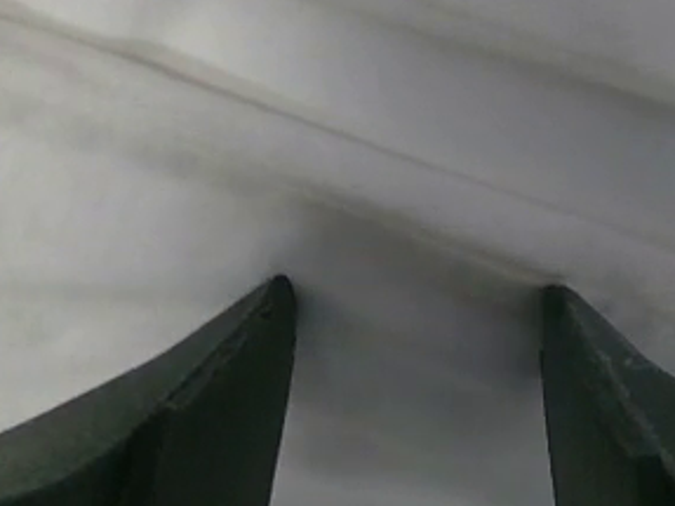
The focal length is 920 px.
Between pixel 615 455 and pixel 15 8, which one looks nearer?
pixel 615 455

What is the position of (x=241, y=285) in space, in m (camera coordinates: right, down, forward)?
(-0.016, 0.005, 0.156)

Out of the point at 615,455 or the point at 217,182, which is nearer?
the point at 615,455

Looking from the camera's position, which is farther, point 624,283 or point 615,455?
point 624,283

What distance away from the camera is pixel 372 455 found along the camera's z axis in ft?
0.56

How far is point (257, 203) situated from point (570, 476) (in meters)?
0.07

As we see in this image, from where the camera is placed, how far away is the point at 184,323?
160mm

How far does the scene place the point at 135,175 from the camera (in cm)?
14.9

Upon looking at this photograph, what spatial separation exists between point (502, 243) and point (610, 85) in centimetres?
3.1

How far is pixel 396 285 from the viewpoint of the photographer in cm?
15.4

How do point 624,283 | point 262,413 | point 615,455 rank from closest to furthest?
point 615,455
point 262,413
point 624,283

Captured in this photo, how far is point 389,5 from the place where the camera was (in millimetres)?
134

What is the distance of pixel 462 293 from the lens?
15.4cm

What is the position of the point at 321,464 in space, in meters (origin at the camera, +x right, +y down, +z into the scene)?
(-0.003, 0.038, 0.171)

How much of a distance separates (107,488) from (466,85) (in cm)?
8.4

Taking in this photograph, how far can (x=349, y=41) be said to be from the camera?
0.14 meters

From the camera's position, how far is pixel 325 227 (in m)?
0.15

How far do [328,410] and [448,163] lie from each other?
5.1cm

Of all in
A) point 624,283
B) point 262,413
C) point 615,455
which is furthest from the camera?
point 624,283

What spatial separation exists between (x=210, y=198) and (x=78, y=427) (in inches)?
2.48

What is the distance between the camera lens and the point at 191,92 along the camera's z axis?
0.467 ft

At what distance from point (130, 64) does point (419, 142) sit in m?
0.04

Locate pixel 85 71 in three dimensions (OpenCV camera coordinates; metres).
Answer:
(-0.037, -0.027, 0.142)
